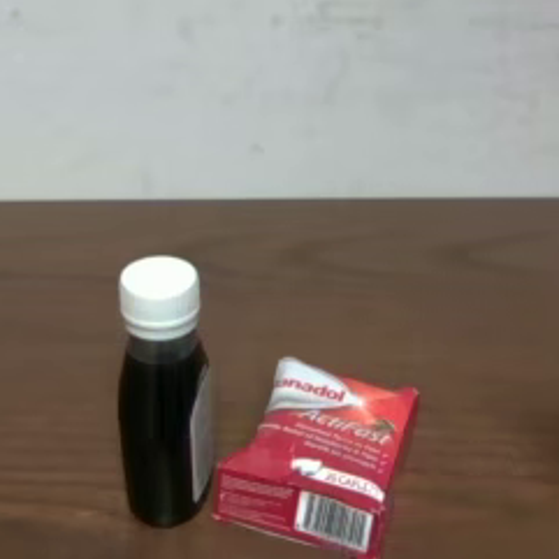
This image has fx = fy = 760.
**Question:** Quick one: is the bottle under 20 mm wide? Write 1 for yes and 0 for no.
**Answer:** 0

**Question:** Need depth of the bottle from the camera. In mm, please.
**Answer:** 293 mm

